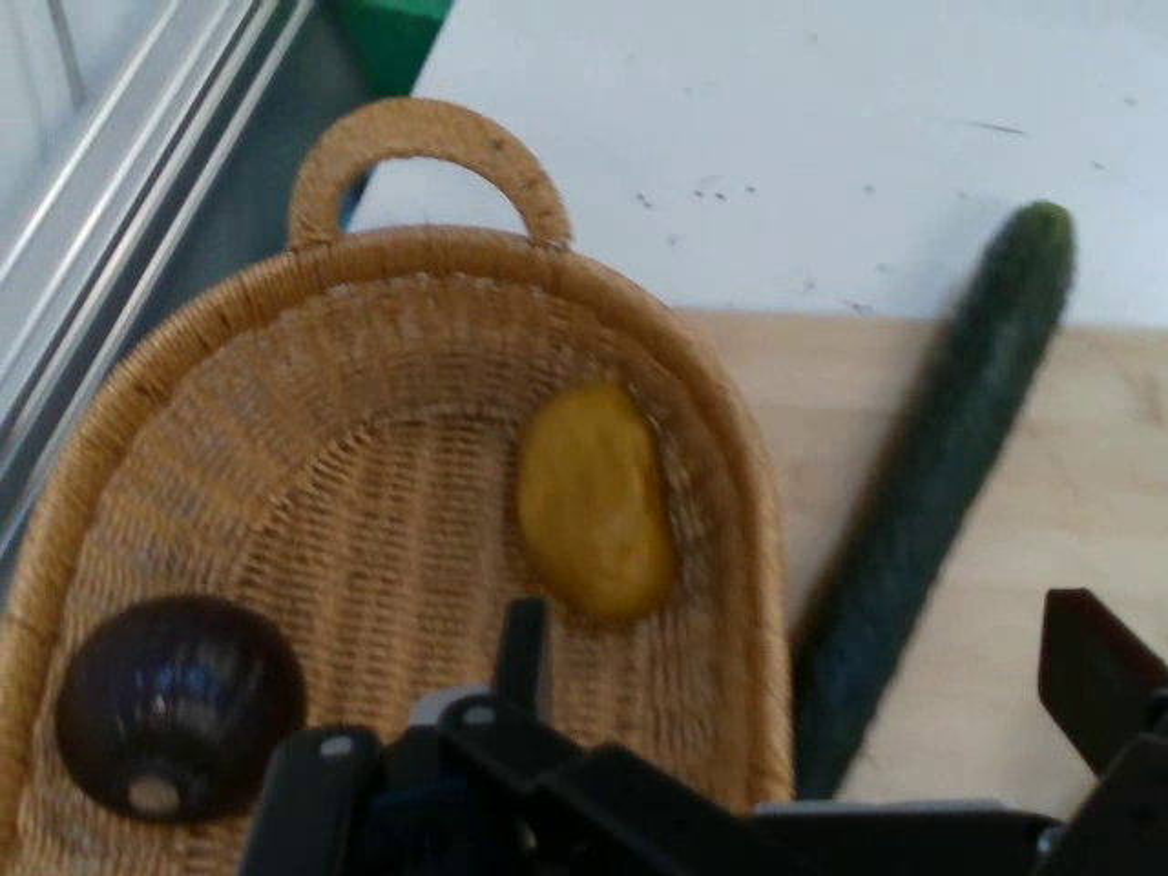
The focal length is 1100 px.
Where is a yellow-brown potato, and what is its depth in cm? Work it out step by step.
Location: (594, 524)
Edges: (571, 389), (611, 619)
Size in the image = √((611 - 571)² + (619 - 389)²) = 233 px
Actual size ≈ 8.9 cm
Distance = focal length × actual size / size in the image = 1100 × 8.9 / 233 = 42.0 cm
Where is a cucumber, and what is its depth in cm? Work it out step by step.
Location: (959, 418)
Edges: (877, 477), (963, 517)
Size in the image = √((963 - 877)² + (517 - 477)²) = 95 px
Actual size ≈ 3.4 cm
Distance = focal length × actual size / size in the image = 1100 × 3.4 / 95 = 39.4 cm
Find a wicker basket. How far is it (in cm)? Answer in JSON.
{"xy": [298, 455], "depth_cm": 46.8}
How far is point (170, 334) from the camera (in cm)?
42.0
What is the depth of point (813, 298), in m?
0.515
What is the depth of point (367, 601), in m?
0.442
